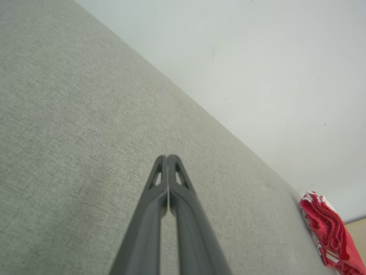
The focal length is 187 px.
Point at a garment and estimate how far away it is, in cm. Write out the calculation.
Location: (331, 232)
Opposite edges: (315, 243), (346, 229)
Span in the image = sqrt((346 - 315)**2 + (243 - 229)**2) = 34 px
True span ~ 6.9 cm
Distance from the camera = focal length * true span / span in the image = 187 * 6.9 / 34 = 37.9 cm
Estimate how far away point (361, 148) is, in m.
0.76
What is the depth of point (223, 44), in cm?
57.0
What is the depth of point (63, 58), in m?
0.20
